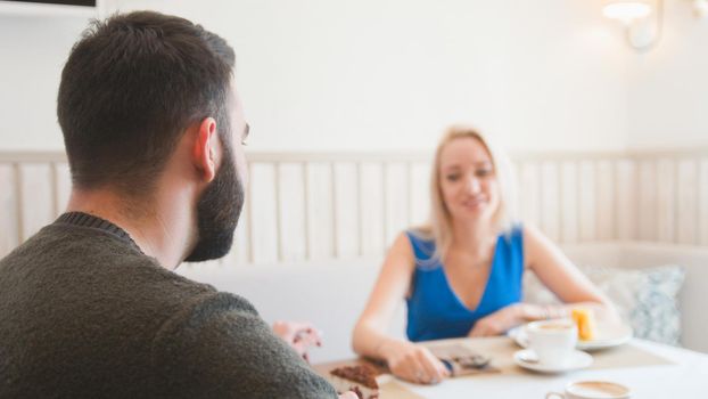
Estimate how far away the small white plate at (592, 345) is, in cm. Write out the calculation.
Edge pixels: (507, 336), (632, 337)
True size ~ 27.5 cm
Size in the image = sqrt((632 - 507)**2 + (337 - 336)**2) = 125 px
Focal length ~ 720 px
Distance from the camera = focal length * true size / size in the image = 720 * 27.5 / 125 = 158.4 cm
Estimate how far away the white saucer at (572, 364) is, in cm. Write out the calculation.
Edge pixels: (513, 361), (593, 362)
True size ~ 15.7 cm
Size in the image = sqrt((593 - 513)**2 + (362 - 361)**2) = 80 px
Distance from the camera = focal length * true size / size in the image = 720 * 15.7 / 80 = 141.3 cm
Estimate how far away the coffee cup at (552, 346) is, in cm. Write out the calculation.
Edge pixels: (528, 340), (577, 340)
True size ~ 9.4 cm
Size in the image = 577 - 528 = 49 px
Distance from the camera = focal length * true size / size in the image = 720 * 9.4 / 49 = 138.1 cm
